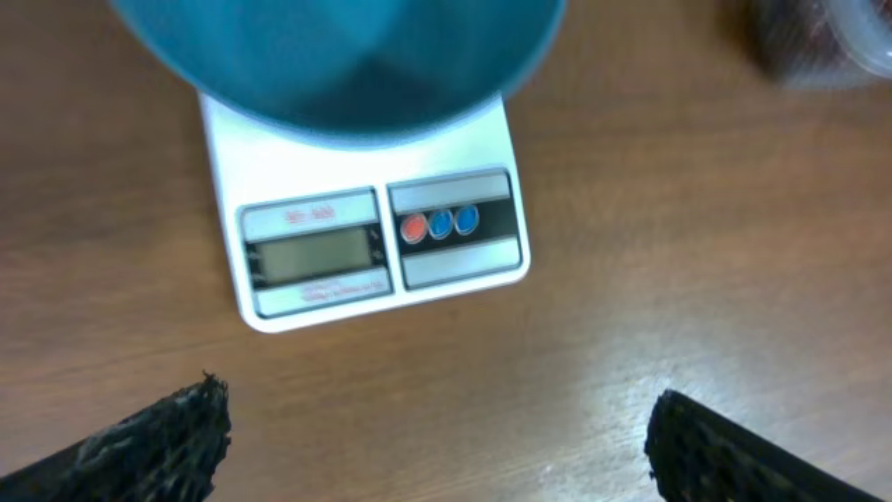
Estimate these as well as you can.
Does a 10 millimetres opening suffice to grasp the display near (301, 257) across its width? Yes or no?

no

